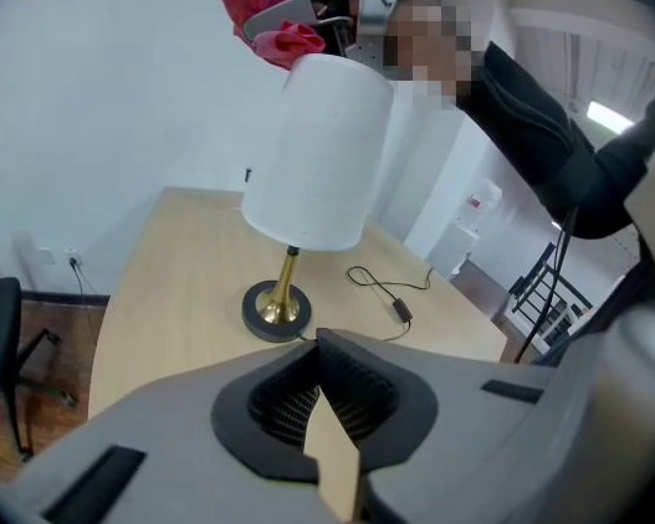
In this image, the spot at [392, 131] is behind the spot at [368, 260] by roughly 0.272 meters.
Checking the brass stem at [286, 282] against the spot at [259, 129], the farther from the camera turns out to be the spot at [259, 129].
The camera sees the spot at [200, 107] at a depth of 0.455 meters.
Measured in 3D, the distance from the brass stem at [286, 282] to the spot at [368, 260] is 0.405 meters.
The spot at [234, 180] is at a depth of 0.712 meters.
